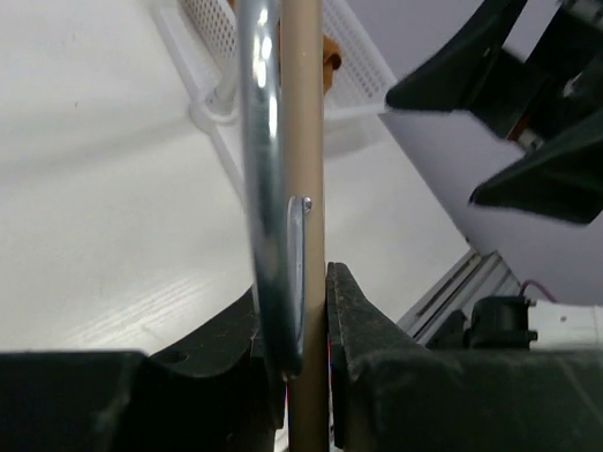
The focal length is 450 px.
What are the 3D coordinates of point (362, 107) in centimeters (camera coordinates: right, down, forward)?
(8.4, -16.2, 61.2)

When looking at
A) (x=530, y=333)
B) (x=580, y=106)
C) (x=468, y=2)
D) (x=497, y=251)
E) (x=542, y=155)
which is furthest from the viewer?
(x=497, y=251)

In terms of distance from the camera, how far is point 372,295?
60.8 centimetres

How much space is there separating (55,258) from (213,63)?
0.349 meters

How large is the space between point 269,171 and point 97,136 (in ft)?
1.557

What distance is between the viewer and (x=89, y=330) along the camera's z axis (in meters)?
0.404

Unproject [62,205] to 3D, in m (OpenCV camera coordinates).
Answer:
(-0.227, -0.019, 0.440)

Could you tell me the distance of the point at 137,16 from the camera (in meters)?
0.607

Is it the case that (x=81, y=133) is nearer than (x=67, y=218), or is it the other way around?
(x=67, y=218)

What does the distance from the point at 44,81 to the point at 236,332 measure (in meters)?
0.509

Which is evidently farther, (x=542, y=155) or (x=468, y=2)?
(x=468, y=2)

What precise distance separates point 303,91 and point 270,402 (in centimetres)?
7.0

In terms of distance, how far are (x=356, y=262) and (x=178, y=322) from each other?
265mm

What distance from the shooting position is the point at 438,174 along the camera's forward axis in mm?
827

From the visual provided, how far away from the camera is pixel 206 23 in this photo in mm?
613

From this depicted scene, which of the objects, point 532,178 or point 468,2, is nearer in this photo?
point 532,178

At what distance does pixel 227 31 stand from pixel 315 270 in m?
0.538

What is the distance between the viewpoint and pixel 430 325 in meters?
0.643

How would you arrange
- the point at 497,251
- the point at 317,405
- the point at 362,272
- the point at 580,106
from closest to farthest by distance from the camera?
the point at 317,405
the point at 580,106
the point at 362,272
the point at 497,251

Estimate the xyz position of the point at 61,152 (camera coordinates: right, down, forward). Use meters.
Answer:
(-0.241, -0.074, 0.464)

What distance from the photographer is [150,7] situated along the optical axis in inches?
24.78

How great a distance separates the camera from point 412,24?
0.771 m

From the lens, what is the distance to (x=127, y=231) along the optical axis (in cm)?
46.4
